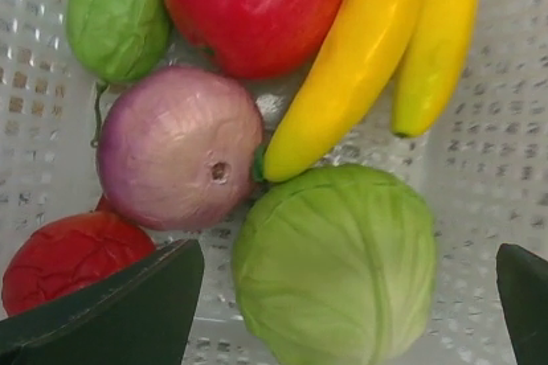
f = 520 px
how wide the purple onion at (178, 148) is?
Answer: ~6.3 cm
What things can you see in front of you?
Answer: I see a pale green cabbage, a purple onion, two yellow banana-like items, two round red items and a small green item in a white basket, plus my dark gripper fingers.
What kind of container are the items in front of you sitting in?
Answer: Basket
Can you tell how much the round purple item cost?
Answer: No, I can't tell its price.
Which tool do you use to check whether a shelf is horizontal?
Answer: A spirit level
